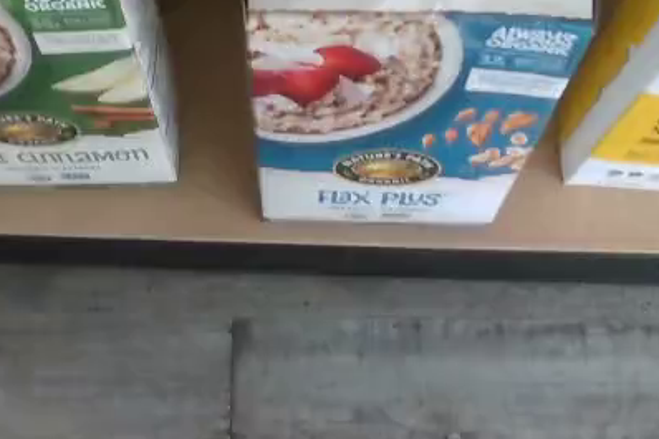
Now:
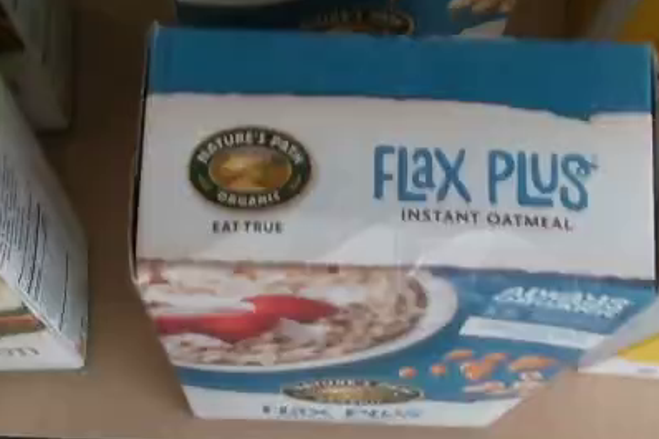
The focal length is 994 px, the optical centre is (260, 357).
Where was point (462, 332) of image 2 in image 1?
[467, 87]
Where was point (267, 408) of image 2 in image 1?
[322, 194]
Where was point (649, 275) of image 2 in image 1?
[588, 15]
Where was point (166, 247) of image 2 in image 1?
[268, 3]
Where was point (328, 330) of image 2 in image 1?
[372, 90]
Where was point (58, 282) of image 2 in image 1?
[166, 96]
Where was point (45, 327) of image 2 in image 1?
[158, 126]
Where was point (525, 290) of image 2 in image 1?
[507, 31]
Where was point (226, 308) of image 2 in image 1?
[303, 62]
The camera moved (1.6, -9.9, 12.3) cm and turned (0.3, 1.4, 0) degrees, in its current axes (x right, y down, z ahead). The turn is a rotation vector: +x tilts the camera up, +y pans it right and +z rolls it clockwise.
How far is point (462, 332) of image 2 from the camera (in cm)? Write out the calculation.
Same point in image 1: (467, 87)
Lens distortion: small
Without the rotation = (467, 87) rotated by (-0.3, -1.4, 0) degrees = (442, 94)
Shift in y = 94 - 332 = -238 px
Pixels from centre = 94 - 357 = -263 px
Depth = (focal length · move down - pixels from centre · move ahead) / shift = (994 · (-9.9) - (-263) · 12.3) / (-238) = (-9840.6 - (-3234.9)) / (-238) = -6605.7 / (-238) = 27.8 cm
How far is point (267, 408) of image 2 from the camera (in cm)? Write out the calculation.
Same point in image 1: (322, 194)
Lens distortion: small
Without the rotation = (322, 194) rotated by (-0.3, -1.4, 0) degrees = (298, 200)
Shift in y = 200 - 408 = -208 px
Pixels from centre = 200 - 357 = -157 px
Depth = (focal length · move down - pixels from centre · move ahead) / shift = (994 · (-9.9) - (-157) · 12.3) / (-208) = (-9840.6 - (-1931.1)) / (-208) = -7909.5 / (-208) = 38.0 cm
